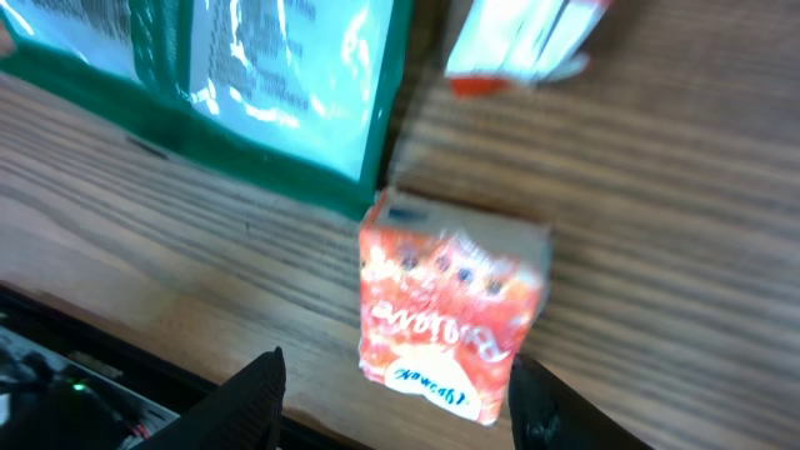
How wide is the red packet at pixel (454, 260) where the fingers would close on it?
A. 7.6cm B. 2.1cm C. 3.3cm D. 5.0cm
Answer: D.
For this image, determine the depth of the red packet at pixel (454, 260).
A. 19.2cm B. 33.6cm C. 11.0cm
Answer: C.
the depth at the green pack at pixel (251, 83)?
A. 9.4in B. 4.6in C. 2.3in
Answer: B.
